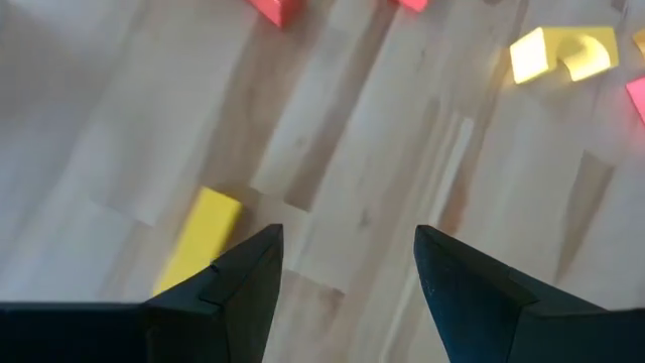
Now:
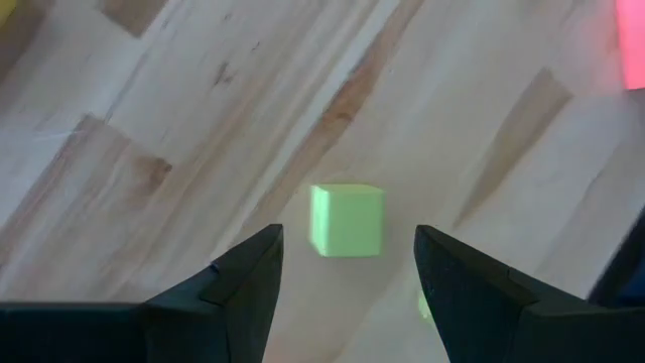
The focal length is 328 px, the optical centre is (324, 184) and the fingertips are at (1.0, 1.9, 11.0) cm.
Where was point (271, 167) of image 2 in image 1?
[409, 279]
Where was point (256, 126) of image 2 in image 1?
[393, 252]
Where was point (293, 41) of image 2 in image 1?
[405, 186]
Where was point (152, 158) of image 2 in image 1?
[331, 290]
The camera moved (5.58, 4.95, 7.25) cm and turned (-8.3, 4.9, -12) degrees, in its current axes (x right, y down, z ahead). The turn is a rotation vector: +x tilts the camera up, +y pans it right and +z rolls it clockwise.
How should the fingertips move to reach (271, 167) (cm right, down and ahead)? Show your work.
Match in image 1: (409, 279)
Lens distortion: small
Corrected for the turn = (409, 279) rotated by (8.3, -4.9, 12) degrees = (362, 240)
Shift in x = 362 − 271 = 91 px
Pixels from centre = 362 − 324 = 38 px
Depth = (focal length × move right − pixels from centre × move ahead) / shift = (328 × 5.58 − 38 × 7.25) / 91 = (1830.24 − 275.5) / 91 = 1554.74 / 91 = 17.1 cm
Right of the camera = (x − centre x) × depth / focal length = (271 − 324) × 17.1 / 328 = -2.8 cm
Down from the camera = (y − centre y) × depth / focal length = (167 − 184) × 17.1 / 328 = -0.9 cm
Offset = (right, down, depth) − fingertips = (-2.8, -0.9, 17.1) − (1.0, 1.9, 11.0) = (-3.8, -2.8, 6.1) cm
Would closing now pinch that exact spot? no
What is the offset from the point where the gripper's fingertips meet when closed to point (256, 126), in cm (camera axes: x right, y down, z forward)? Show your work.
Match in image 1: (393, 252)
Lens distortion: small
Corrected for the turn = (393, 252) rotated by (8.3, -4.9, 12) degrees = (353, 213)
Shift in x = 353 − 256 = 97 px
Pixels from centre = 353 − 324 = 29 px
Depth = (focal length × move right − pixels from centre × move ahead) / shift = (328 × 5.58 − 29 × 7.25) / 97 = (1830.24 − 210.25) / 97 = 1619.99 / 97 = 16.7 cm
Right of the camera = (x − centre x) × depth / focal length = (256 − 324) × 16.7 / 328 = -3.5 cm
Down from the camera = (y − centre y) × depth / focal length = (126 − 184) × 16.7 / 328 = -3.0 cm
Offset = (right, down, depth) − fingertips = (-3.5, -3.0, 16.7) − (1.0, 1.9, 11.0) = (-4.5, -4.9, 5.7) cm
Would closing now pinch that exact spot? no
